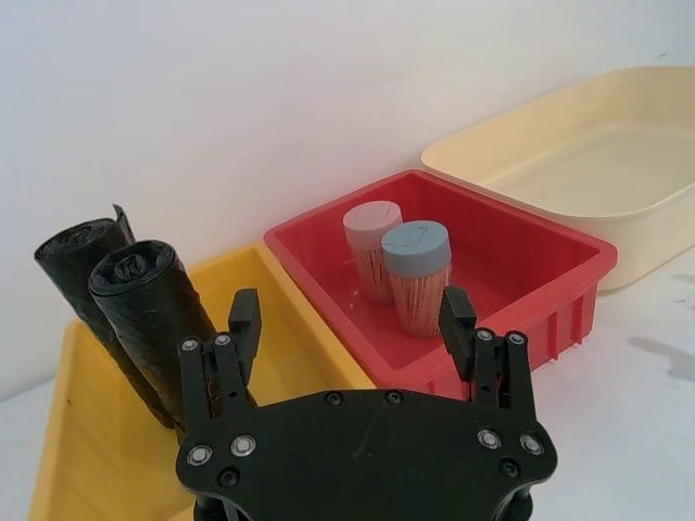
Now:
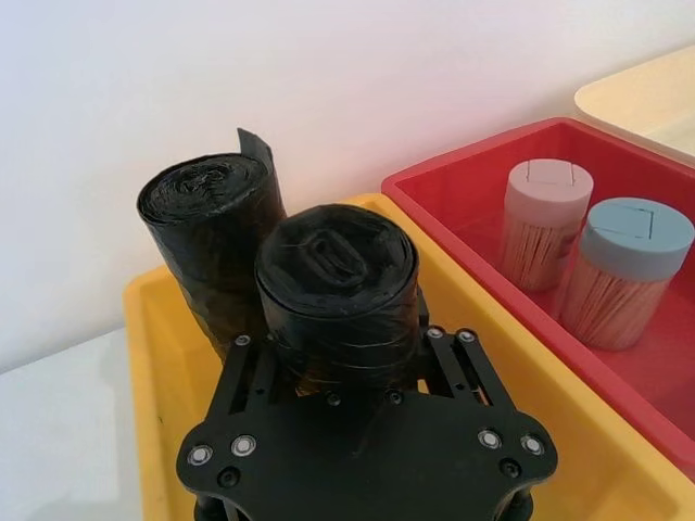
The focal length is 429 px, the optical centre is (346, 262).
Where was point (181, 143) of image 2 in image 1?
hidden
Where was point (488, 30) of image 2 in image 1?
[339, 114]
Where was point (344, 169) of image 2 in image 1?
[240, 228]
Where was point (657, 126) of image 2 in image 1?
[518, 165]
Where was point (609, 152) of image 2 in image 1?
[440, 191]
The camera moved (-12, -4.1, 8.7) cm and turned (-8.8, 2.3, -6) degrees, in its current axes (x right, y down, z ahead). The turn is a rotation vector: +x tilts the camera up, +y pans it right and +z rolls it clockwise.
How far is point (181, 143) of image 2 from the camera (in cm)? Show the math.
Match in image 1: hidden, so can't triangulate
Depth ≈ 27.7 cm
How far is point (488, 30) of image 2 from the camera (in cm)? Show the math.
Match in image 1: (339, 114)
Lens distortion: small
Corrected for the turn = (339, 114) rotated by (8.8, -2.3, 6) degrees = (341, 35)
Parallax in x = 341 − 488 = -147 px
Pixels from centre = 341 − 346 = -5 px
Depth = (focal length × move right − pixels from centre × move ahead) ÷ parallax = (429 × (-12) − (-5) × 8.7) ÷ (-147) = (-5148 − (-43.5)) ÷ (-147) = -5104.5 ÷ (-147) = 34.7 cm
